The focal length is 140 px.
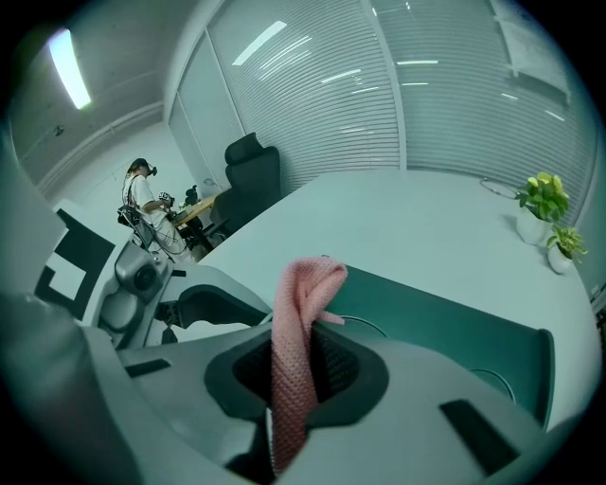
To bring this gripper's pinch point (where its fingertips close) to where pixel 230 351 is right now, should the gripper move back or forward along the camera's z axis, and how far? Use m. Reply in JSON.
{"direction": "back", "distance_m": 0.056}

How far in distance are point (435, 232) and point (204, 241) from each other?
2006 mm

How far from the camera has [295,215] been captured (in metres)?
0.42

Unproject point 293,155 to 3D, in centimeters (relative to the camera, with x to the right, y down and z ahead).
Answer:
(-6.4, -60.0, 85.3)

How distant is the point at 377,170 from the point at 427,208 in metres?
0.45

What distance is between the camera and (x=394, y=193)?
0.37 m

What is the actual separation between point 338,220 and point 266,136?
94.8cm

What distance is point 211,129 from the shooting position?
3.492 feet

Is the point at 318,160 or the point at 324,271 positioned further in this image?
the point at 318,160

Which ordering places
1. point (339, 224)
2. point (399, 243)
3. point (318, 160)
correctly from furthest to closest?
point (318, 160) > point (339, 224) > point (399, 243)

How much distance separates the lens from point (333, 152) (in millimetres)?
700

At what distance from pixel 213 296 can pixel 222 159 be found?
5.850 ft

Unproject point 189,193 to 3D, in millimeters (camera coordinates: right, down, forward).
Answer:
(-1905, -891, 1967)

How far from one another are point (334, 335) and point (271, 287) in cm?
17.7

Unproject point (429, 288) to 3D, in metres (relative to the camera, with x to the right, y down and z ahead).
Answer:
(0.170, 0.056, 0.151)

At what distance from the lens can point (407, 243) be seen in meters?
0.22

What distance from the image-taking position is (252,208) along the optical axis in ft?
3.59

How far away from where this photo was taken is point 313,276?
100mm

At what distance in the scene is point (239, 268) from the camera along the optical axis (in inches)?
11.75

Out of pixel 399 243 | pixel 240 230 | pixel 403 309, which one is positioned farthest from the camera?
pixel 240 230

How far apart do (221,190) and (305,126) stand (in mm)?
1651

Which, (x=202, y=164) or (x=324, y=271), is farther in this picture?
(x=202, y=164)

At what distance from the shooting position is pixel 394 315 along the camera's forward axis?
0.301 ft

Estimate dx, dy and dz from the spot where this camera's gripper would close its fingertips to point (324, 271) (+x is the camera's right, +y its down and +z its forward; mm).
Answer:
(22, -35, -6)

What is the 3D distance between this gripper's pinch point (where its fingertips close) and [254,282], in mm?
169

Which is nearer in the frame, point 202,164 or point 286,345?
point 286,345

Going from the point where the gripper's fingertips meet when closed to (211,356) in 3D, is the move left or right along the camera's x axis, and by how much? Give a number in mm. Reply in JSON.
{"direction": "left", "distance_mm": 30}
